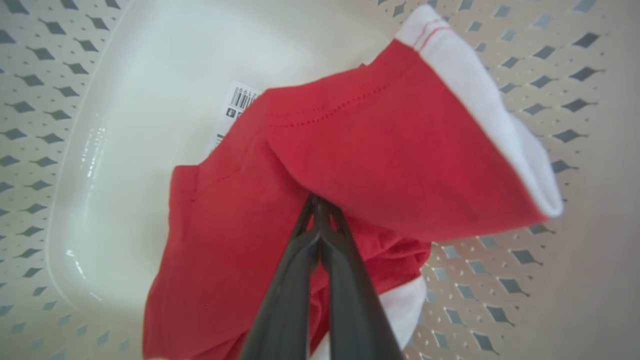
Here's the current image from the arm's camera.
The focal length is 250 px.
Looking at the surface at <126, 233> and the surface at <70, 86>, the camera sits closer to the surface at <70, 86>.
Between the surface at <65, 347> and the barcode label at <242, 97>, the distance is 7.0 in.
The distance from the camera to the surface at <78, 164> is 5.4 in.
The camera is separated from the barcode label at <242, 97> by 6.3 in.
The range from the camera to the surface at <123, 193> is 5.9 in.
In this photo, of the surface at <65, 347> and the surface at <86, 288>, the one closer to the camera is the surface at <65, 347>.
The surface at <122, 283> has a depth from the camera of 6.3 in.
